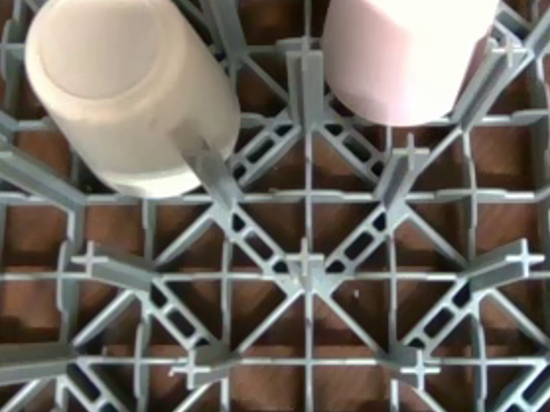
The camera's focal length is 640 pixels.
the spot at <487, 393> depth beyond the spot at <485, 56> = 3.8 cm.
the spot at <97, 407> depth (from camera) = 28.9 cm.
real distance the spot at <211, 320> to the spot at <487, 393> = 13.0 cm.
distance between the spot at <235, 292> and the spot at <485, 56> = 15.2 cm.
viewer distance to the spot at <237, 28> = 30.0 cm.
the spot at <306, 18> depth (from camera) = 31.8 cm.
